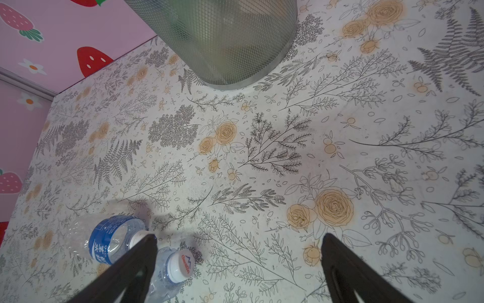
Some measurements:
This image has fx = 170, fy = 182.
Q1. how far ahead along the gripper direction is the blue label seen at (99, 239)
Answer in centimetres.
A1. Around 9.8 cm

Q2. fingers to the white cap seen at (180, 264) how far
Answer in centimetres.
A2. Around 15.7 cm

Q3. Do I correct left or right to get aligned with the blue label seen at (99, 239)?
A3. Left

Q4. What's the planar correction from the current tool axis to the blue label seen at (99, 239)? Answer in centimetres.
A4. Left: 20.0 cm, down: 12.8 cm

